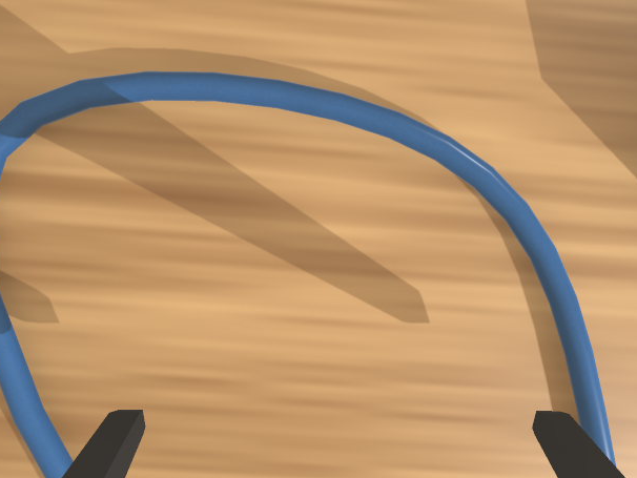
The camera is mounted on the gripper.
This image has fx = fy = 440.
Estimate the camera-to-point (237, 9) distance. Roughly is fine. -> I'd say 10 centimetres.
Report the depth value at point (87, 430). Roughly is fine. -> I'd estimate 11 centimetres.
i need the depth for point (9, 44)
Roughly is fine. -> 10 centimetres, roughly.
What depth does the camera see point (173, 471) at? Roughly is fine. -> Around 11 centimetres.
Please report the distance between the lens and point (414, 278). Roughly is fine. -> It's roughly 11 centimetres from the lens.
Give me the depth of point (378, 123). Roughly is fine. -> 10 centimetres, roughly.
